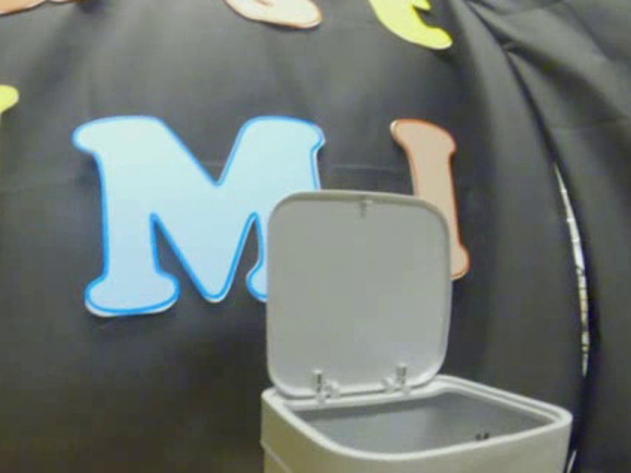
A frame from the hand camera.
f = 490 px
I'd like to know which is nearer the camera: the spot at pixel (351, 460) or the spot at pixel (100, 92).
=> The spot at pixel (351, 460).
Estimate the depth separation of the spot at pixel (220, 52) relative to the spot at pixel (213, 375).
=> 11.4 cm.
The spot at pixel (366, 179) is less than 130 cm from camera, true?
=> Yes.
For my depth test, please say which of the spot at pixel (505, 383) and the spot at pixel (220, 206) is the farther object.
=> The spot at pixel (505, 383).
